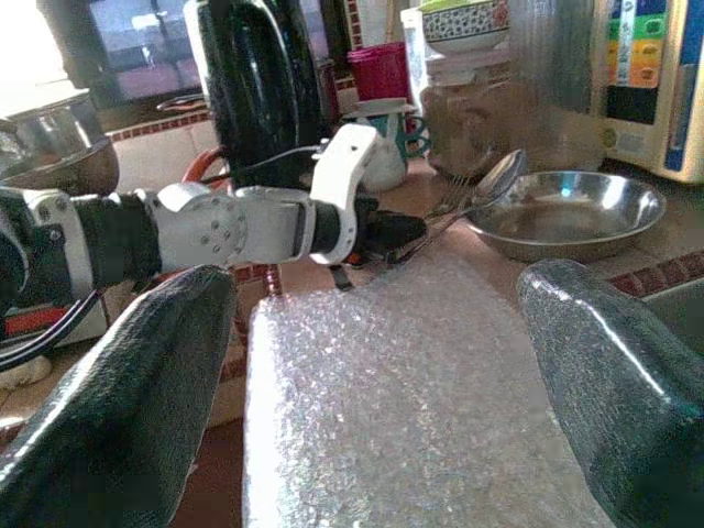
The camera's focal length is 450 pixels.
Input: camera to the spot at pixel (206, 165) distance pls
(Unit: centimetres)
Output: 54.2 centimetres
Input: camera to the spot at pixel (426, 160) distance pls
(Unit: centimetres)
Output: 60.2 centimetres
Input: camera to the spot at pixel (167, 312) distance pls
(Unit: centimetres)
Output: 7.2 centimetres
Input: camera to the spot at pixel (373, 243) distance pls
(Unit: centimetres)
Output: 38.1 centimetres
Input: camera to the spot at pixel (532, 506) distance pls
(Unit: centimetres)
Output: 17.6 centimetres
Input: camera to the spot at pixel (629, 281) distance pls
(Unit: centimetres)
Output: 32.5 centimetres
